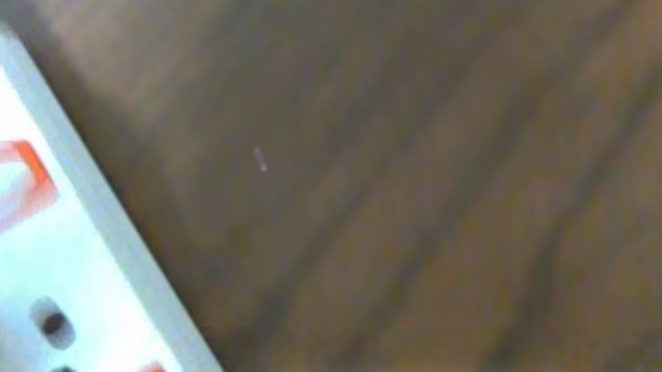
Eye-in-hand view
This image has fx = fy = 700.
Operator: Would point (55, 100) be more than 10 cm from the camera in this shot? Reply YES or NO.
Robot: YES
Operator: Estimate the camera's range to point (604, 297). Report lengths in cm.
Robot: 13.7
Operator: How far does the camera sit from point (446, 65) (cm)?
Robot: 15.2
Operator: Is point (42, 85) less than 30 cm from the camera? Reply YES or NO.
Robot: YES
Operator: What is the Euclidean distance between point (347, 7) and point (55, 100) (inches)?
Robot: 2.8
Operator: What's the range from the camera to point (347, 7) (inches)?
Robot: 6.3
